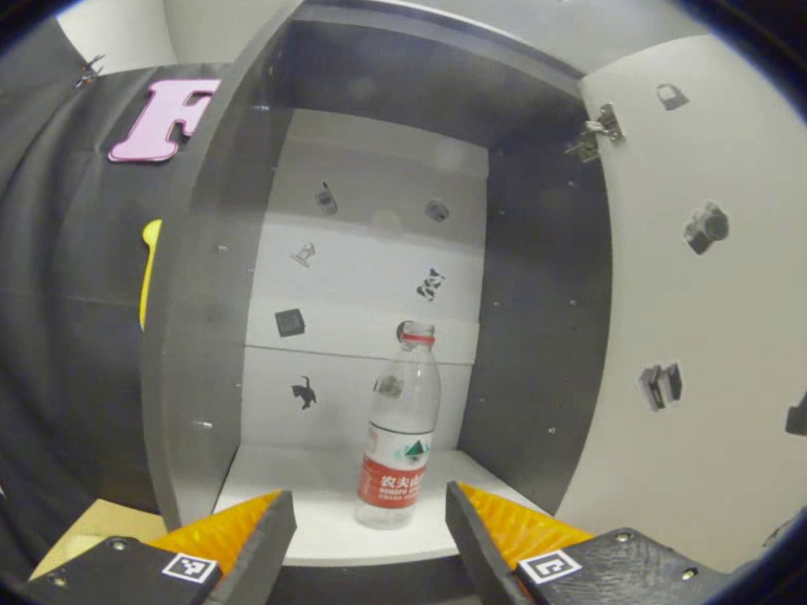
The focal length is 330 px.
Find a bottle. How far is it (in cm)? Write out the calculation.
Pixel: (406, 391)
Endpoints: (369, 420), (433, 431)
Size in pixels = sqrt((433 - 369)**2 + (431 - 420)**2) = 65 px
Actual size ~ 5.3 cm
Depth = focal length * actual size / size in pixels = 330 * 5.3 / 65 = 26.9 cm
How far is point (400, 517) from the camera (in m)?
0.263
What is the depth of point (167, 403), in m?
0.159
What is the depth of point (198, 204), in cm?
16.9
